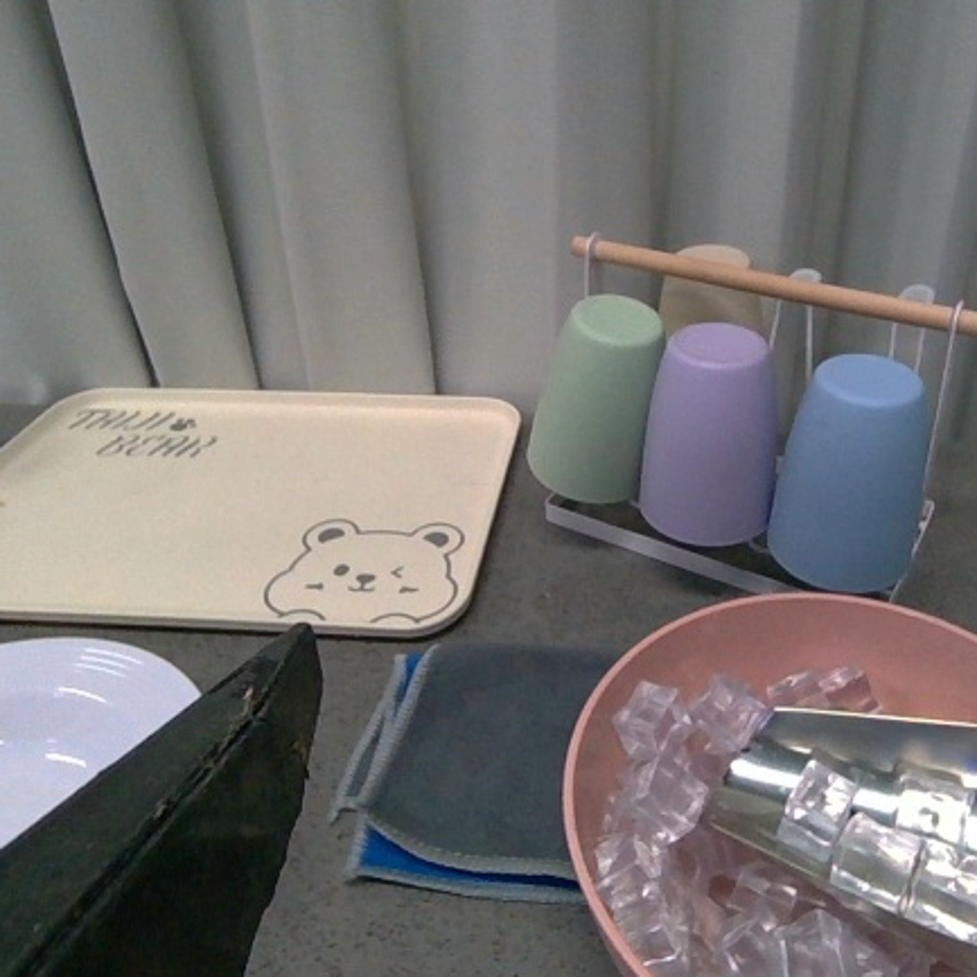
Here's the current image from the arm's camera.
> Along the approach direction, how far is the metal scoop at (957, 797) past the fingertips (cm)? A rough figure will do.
13 cm
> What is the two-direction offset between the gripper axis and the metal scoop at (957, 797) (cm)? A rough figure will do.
Right 12 cm, down 19 cm
